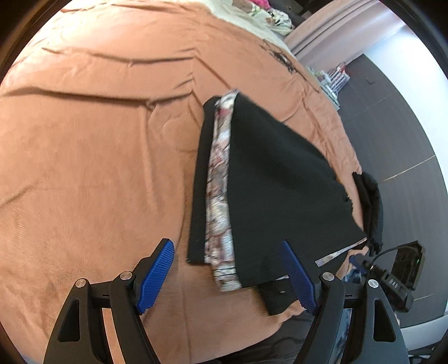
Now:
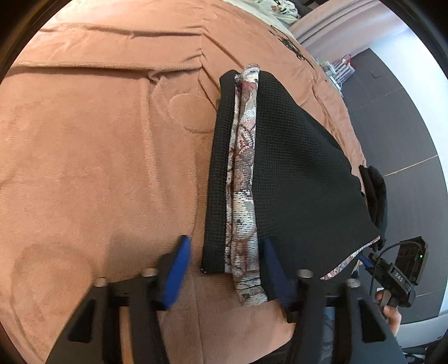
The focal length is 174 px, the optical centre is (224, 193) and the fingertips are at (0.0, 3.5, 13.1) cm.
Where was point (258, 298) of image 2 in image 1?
[232, 284]
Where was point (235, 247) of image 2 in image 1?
[212, 242]
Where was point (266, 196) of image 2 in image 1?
[241, 201]
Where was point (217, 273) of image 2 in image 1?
[199, 263]
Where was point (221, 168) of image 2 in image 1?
[202, 180]
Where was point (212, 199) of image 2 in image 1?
[196, 204]
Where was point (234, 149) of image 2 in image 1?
[212, 165]
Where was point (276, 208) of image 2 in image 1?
[249, 212]
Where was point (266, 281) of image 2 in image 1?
[242, 271]
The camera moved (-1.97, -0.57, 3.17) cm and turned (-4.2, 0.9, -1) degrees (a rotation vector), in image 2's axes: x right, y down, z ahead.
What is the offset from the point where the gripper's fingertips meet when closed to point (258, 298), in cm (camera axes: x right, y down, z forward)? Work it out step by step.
Match in image 1: (232, 284)
Lens distortion: too large to triangulate
Estimated depth: about 11.2 cm
Right of the camera: about 2.6 cm
Down from the camera: about 7.9 cm
Offset = (right, down, depth) - fingertips = (2.6, 7.9, 11.2) - (0.0, 3.5, 13.1) = (2.6, 4.4, -1.9) cm
Would the fingertips close on that exact spot? no
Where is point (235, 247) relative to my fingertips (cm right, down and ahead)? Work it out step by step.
Match in image 1: (212, 242)
Lens distortion: small
Without the rotation = (212, 242) rotated by (4.2, -0.9, 1) degrees = (209, 228)
Parallax in x = 209 - 235 = -26 px
Pixels from centre = 209 - 224 = -15 px
Depth = (focal length * move right - pixels from centre * move ahead) / parallax = (174 * (-1.97) - (-15) * 3.17) / (-26) = (-342.78 - (-47.55)) / (-26) = -295.23 / (-26) = 11.4 cm
Right of the camera: about 0.7 cm
Down from the camera: about 3.7 cm
Offset = (right, down, depth) - fingertips = (0.7, 3.7, 11.4) - (0.0, 3.5, 13.1) = (0.7, 0.2, -1.7) cm
Would the fingertips close on that exact spot? yes
